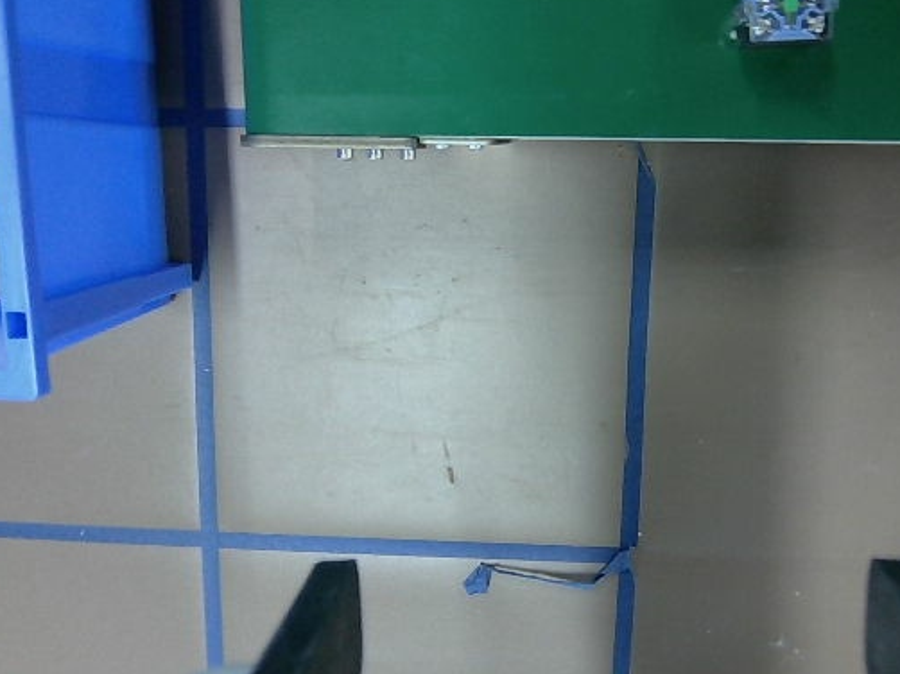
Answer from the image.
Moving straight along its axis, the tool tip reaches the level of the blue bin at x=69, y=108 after 8.1 in.
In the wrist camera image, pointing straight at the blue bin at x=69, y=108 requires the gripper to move up.
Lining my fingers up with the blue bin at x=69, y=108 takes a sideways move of 8.7 in left.
